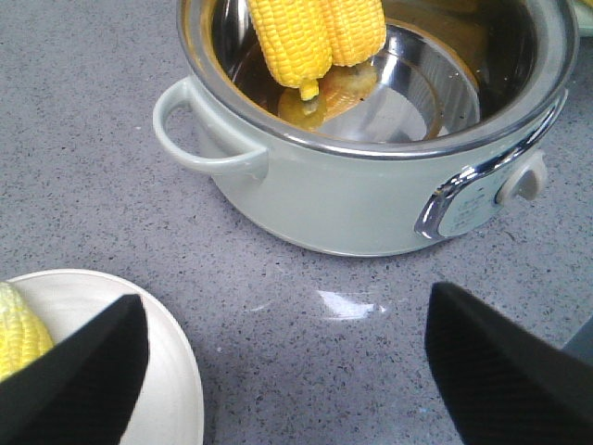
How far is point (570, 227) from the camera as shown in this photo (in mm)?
356

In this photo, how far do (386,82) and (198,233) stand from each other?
20.0 centimetres

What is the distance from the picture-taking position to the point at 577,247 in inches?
13.66

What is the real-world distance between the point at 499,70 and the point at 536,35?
0.127ft

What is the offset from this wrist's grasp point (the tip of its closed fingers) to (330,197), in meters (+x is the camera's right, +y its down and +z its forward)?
(0.023, -0.033, 0.135)

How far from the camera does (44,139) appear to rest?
1.312 feet

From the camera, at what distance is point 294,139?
23.0 centimetres

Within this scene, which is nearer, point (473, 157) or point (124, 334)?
point (124, 334)

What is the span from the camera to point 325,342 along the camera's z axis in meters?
0.311

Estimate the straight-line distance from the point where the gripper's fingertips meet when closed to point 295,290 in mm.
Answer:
211

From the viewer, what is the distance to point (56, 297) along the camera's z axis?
308 millimetres

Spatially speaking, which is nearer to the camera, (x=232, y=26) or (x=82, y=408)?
(x=82, y=408)

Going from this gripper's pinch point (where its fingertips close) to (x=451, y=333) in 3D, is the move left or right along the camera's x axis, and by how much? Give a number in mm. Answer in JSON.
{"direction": "right", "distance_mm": 37}

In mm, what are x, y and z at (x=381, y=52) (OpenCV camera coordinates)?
(78, -126, 388)

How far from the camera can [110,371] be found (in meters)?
0.097

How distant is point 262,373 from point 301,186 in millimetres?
130

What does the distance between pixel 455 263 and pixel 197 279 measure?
0.189m

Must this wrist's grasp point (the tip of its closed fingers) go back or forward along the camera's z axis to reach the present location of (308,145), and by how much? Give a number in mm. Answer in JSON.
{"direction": "forward", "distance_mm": 108}

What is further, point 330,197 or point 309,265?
point 309,265

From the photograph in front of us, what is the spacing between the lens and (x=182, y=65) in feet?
1.467

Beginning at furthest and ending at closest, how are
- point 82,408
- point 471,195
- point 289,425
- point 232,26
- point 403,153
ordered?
point 232,26, point 289,425, point 471,195, point 403,153, point 82,408

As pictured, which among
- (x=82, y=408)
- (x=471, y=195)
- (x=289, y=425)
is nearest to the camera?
(x=82, y=408)

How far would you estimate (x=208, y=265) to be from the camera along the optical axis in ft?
1.112

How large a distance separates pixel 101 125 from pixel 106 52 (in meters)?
0.095

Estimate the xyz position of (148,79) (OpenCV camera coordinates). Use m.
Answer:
(-0.132, -0.117, 0.438)

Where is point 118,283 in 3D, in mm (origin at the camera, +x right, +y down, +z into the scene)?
(-112, 53, 303)

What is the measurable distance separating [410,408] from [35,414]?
0.876 ft
